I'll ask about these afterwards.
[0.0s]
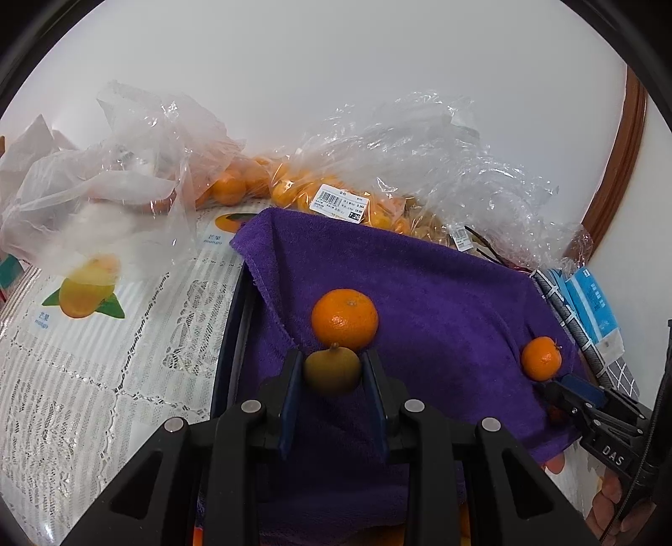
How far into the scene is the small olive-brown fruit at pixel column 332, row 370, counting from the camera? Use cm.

~10.8cm

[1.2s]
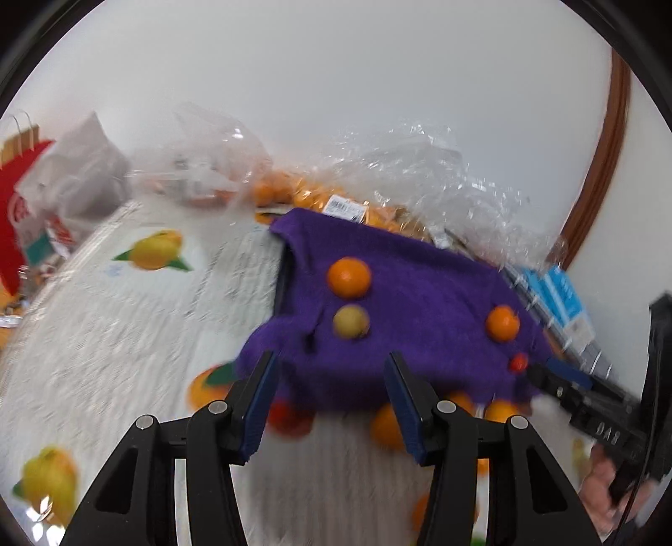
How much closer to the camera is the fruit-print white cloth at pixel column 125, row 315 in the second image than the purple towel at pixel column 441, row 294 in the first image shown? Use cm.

7.8cm

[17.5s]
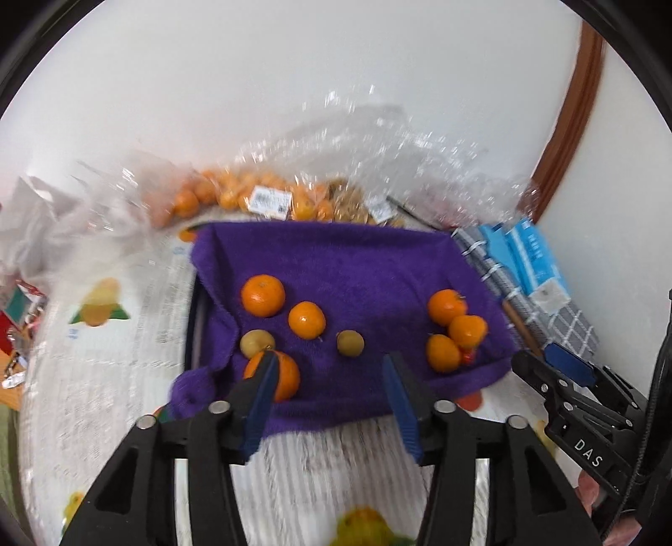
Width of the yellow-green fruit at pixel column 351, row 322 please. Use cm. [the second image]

~2.8cm

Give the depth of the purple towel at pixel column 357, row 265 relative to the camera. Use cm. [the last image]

~30.9cm

